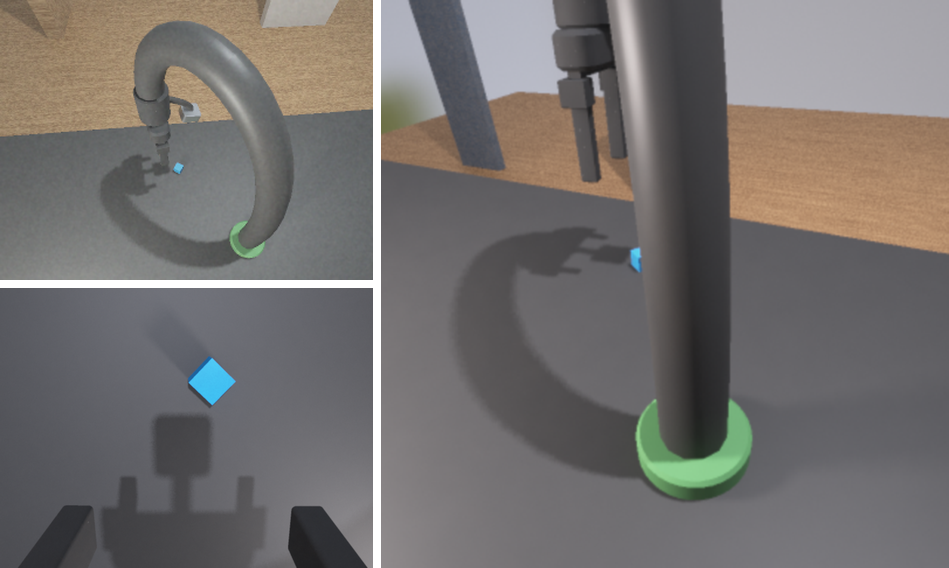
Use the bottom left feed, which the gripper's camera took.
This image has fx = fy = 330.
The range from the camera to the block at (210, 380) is 21.6 centimetres.
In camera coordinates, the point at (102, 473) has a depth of 25.6 centimetres.
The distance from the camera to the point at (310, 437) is 25.1 centimetres.
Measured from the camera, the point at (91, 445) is 24.9 centimetres away.
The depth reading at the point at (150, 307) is 22.3 centimetres.
